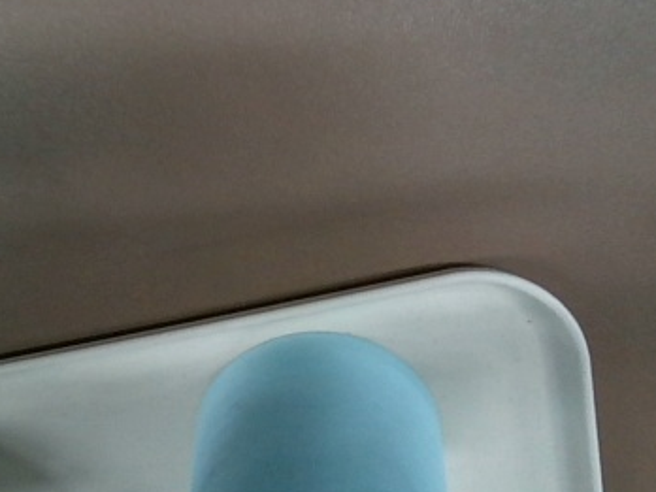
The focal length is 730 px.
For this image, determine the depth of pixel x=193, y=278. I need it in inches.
8.4
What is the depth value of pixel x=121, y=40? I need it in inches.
7.6
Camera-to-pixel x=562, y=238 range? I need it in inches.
8.4
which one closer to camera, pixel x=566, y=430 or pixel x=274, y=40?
pixel x=274, y=40
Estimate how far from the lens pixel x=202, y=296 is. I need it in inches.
8.4
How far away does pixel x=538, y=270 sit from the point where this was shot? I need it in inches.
8.5
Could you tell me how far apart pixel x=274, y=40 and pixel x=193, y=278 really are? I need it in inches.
2.8
